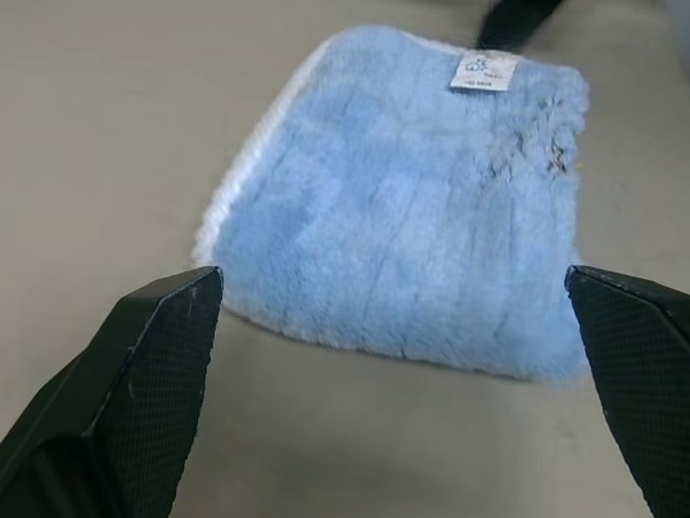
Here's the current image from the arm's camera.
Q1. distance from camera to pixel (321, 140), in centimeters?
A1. Depth: 20.1 centimeters.

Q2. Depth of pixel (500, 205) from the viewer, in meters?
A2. About 0.181 meters.

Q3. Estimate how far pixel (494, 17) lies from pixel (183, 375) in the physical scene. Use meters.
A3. Looks like 0.274 meters.

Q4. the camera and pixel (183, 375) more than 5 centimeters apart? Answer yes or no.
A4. Yes.

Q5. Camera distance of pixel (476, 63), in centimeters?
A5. Roughly 24.2 centimeters.

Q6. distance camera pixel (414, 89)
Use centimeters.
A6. Depth: 22.9 centimeters.

